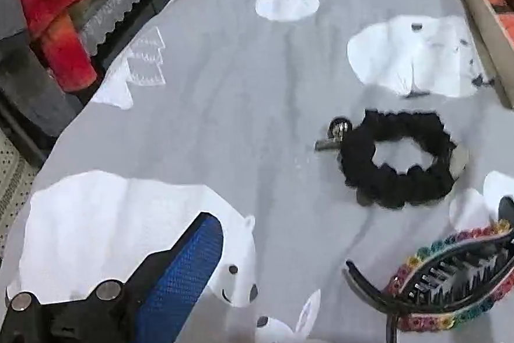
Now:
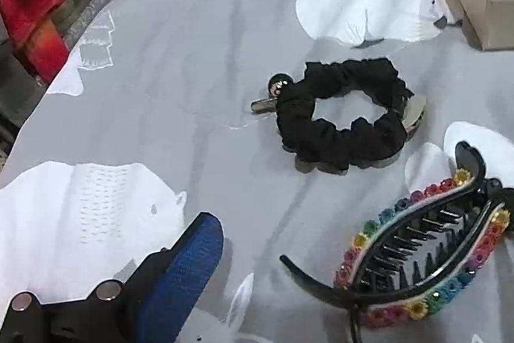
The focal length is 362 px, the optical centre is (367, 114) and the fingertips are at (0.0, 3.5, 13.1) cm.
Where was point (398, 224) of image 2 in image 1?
[446, 254]
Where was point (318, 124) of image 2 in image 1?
[383, 169]
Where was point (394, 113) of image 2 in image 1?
[443, 162]
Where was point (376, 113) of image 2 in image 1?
[426, 159]
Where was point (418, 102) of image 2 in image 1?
[461, 154]
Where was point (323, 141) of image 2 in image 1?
[387, 184]
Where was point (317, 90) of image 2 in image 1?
[376, 136]
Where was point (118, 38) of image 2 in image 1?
[168, 57]
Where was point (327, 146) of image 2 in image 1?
[388, 187]
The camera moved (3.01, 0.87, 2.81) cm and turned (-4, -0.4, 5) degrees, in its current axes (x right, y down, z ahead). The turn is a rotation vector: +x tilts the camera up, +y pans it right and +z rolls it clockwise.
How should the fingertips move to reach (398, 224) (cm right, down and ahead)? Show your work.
Same point in image 1: (446, 254)
Lens distortion: too large to triangulate
Depth by eye ≈ 11.4 cm
Right of the camera = (x − centre x) × depth ÷ focal length = (398 − 367) × 11.4 ÷ 362 = 1.0 cm
Down from the camera = (y − centre y) × depth ÷ focal length = (224 − 114) × 11.4 ÷ 362 = 3.5 cm
Offset = (right, down, depth) − fingertips = (1.0, 3.5, 11.4) − (0.0, 3.5, 13.1) = (1.0, 0.0, -1.7) cm
Is that point where the fingertips would close? yes
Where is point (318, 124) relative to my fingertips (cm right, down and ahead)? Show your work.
Same point in image 1: (383, 169)
Lens distortion: small
With the camera's turn undone = (383, 169) rotated by (4, 0.4, -5) degrees = (389, 142)
Parallax in x = 389 − 318 = 71 px
Pixels from centre = 389 − 367 = 22 px
Depth = (focal length × move right − pixels from centre × move ahead) ÷ parallax = (362 × 3.01 − 22 × 2.81) ÷ 71 = (1089.62 − 61.82) ÷ 71 = 1027.8 ÷ 71 = 14.5 cm
Right of the camera = (x − centre x) × depth ÷ focal length = (318 − 367) × 14.5 ÷ 362 = -2.0 cm
Down from the camera = (y − centre y) × depth ÷ focal length = (124 − 114) × 14.5 ÷ 362 = 0.4 cm
Offset = (right, down, depth) − fingertips = (-2.0, 0.4, 14.5) − (0.0, 3.5, 13.1) = (-2.0, -3.1, 1.4) cm
Is that point where the fingertips would close? no
